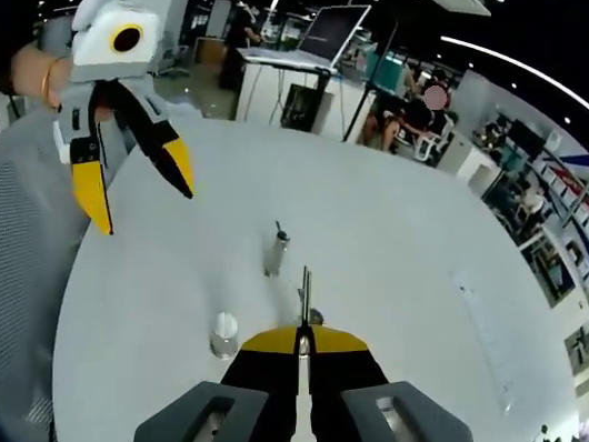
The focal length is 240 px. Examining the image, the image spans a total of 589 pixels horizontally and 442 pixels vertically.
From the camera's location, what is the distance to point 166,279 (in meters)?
0.215

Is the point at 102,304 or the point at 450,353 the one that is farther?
the point at 450,353

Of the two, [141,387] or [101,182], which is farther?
[141,387]

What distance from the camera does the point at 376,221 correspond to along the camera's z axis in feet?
1.301

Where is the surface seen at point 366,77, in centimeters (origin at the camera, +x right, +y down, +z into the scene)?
(55.6, -111.2, 151.7)

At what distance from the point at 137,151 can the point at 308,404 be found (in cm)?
46.0

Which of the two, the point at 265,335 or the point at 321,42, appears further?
the point at 321,42

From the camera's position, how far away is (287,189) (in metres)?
0.386

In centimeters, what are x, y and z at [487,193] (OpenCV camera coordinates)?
(303.2, -43.1, 277.0)

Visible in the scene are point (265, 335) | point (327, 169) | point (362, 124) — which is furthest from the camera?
point (362, 124)

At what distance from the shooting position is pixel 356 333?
9.24 inches

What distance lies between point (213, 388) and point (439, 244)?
1.570 feet

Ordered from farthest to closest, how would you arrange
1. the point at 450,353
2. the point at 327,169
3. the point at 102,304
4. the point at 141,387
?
the point at 327,169 > the point at 450,353 > the point at 102,304 > the point at 141,387

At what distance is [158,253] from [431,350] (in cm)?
35.9

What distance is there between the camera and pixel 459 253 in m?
0.414

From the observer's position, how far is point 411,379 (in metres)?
0.203

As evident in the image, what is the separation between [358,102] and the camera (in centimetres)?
183.9

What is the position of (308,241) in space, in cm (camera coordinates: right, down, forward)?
(1.9, 2.8, 31.6)

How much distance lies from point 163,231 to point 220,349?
0.161 metres

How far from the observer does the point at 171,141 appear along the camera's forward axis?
0.160 m

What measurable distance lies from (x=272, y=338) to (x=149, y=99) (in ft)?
0.667

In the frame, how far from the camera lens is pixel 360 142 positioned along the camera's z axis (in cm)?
224.2

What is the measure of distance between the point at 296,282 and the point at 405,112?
2.551 m
